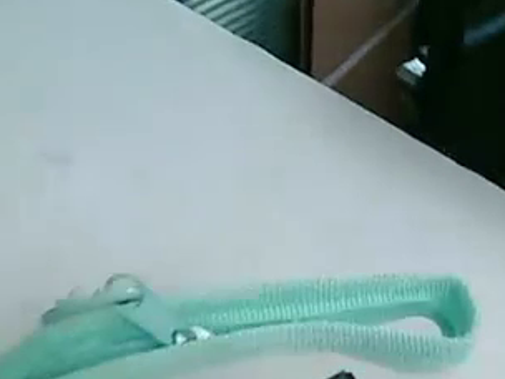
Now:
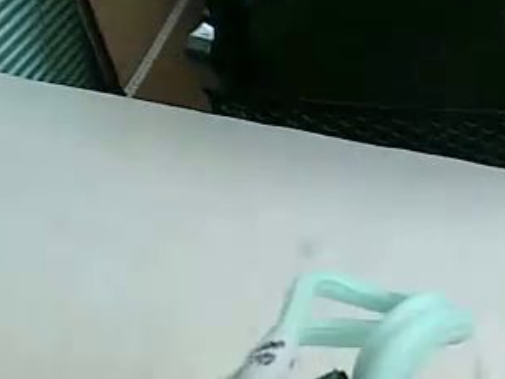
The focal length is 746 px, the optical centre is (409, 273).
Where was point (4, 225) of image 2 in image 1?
[218, 164]
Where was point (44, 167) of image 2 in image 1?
[263, 128]
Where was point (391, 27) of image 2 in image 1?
out of view
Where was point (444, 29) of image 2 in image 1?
out of view
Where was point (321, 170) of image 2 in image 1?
[489, 215]
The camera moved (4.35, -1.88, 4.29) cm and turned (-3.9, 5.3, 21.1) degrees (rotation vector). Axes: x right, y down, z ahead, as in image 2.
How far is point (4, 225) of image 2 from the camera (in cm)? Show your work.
Same point in image 1: (218, 164)
Lens distortion: small
With the camera's turn undone = (218, 164) rotated by (3.9, -5.3, -21.1) degrees = (104, 201)
Disparity in x = 104 - 4 = 100 px
Pixels from centre = 104 - 409 = -305 px
Depth = (focal length * move right - pixels from centre * move ahead) / disparity = (746 * 4.35 - (-305) * 4.29) / 100 = (3245.1 - (-1308.45)) / 100 = 4553.55 / 100 = 45.5 cm
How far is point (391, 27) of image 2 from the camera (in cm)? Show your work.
Same point in image 1: out of view, so can't triangulate
Estimated depth: about 62.6 cm
